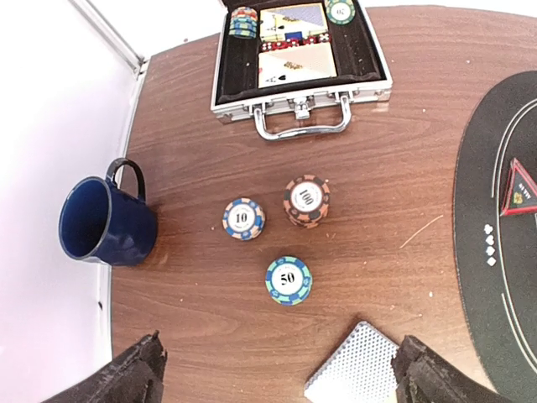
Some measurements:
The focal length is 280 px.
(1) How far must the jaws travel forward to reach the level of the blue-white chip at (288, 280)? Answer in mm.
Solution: 134 mm ahead.
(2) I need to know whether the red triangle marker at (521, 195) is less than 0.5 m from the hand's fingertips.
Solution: yep
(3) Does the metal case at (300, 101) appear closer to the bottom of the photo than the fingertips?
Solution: Nope.
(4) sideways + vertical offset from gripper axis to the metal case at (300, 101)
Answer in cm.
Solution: Go 2.3 cm right and 7.5 cm up.
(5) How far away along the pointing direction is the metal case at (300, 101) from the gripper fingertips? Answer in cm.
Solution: Looks like 24.5 cm.
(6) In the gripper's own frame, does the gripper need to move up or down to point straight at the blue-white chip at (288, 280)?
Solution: You'd move down.
